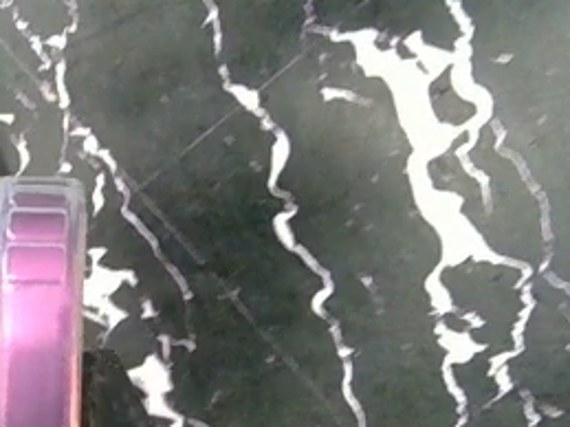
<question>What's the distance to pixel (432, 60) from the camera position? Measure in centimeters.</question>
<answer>I'd estimate 23 cm.</answer>
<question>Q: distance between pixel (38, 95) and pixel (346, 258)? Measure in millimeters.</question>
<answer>I get 90 mm.</answer>
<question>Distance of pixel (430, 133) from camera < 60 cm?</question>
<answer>Yes</answer>
